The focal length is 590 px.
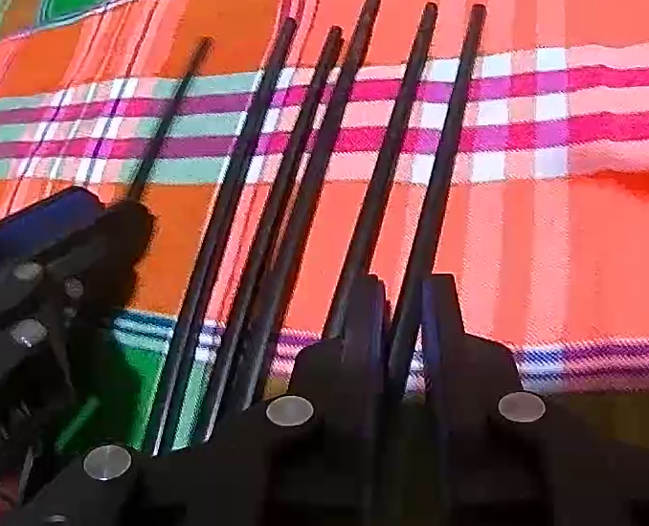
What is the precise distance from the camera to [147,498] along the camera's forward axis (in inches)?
2.80

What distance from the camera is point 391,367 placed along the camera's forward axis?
0.410 feet

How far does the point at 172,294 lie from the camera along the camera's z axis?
0.516 ft

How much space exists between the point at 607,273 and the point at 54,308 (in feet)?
0.393

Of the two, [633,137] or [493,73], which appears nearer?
[633,137]

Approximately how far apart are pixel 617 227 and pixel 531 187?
2.3cm

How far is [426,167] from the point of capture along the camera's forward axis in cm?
14.4

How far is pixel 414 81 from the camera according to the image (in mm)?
157

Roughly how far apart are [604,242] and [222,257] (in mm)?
95

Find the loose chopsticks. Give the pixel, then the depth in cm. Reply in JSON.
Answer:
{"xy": [297, 128], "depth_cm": 16.5}

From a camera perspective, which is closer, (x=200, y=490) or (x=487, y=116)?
(x=200, y=490)

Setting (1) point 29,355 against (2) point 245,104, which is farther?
(2) point 245,104

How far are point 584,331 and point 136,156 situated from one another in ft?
0.473

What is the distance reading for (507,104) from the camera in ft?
0.468

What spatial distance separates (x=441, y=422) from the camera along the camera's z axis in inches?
3.23

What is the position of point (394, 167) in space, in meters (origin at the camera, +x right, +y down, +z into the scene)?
(0.018, -0.024, 0.147)

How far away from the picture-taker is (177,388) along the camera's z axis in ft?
0.472

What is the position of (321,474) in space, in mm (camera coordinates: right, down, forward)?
(-1, 28, 75)
